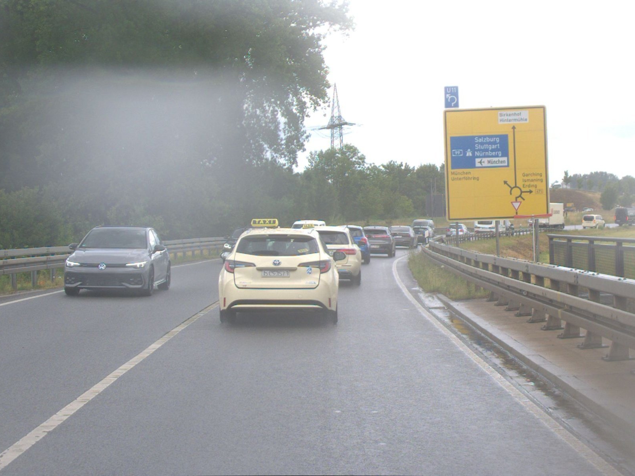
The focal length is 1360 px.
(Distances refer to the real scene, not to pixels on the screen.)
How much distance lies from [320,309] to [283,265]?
0.80 m

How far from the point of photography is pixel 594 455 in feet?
30.0

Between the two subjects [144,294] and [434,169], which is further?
[434,169]

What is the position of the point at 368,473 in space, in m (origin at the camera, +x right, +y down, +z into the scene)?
(0.32, 1.45, 8.44)

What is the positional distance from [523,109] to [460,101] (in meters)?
2.49

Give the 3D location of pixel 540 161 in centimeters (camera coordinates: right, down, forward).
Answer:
(888, -302, 5418)

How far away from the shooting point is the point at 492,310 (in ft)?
73.9

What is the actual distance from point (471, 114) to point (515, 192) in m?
3.56

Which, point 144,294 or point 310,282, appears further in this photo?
point 144,294

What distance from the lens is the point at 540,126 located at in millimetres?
54151

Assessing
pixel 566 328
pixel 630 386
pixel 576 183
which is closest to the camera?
pixel 630 386

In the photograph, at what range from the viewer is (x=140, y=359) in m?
15.2

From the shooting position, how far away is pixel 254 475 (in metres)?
8.28

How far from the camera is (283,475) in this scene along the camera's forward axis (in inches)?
332

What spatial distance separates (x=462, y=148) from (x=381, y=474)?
153 ft

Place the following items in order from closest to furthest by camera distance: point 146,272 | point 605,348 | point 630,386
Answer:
point 630,386 → point 605,348 → point 146,272

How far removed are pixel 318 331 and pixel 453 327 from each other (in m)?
2.25

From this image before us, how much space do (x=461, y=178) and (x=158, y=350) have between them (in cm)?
3926

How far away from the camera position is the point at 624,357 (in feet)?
45.1

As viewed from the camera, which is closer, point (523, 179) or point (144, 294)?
point (144, 294)

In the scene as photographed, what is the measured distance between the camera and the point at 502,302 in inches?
954

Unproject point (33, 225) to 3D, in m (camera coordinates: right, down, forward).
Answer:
(-9.25, -0.39, 44.15)

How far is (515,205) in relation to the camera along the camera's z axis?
54335 millimetres
